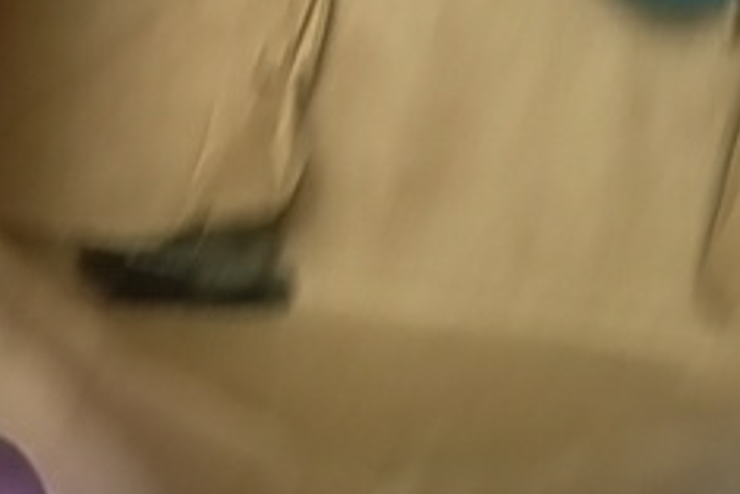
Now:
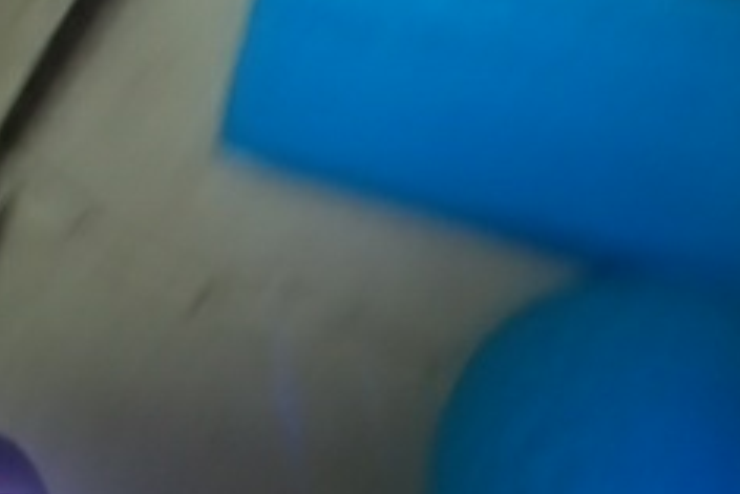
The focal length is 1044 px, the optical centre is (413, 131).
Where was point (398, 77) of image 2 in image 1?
out of view
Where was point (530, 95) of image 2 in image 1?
out of view
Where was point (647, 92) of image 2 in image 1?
out of view
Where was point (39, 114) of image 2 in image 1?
out of view
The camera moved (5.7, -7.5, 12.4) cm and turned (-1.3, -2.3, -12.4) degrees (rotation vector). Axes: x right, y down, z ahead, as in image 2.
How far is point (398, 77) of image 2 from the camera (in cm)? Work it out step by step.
Same point in image 1: out of view, so can't triangulate
Depth by eye: about 10.1 cm
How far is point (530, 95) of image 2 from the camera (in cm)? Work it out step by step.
Same point in image 1: out of view, so can't triangulate
Depth by eye: about 10.1 cm
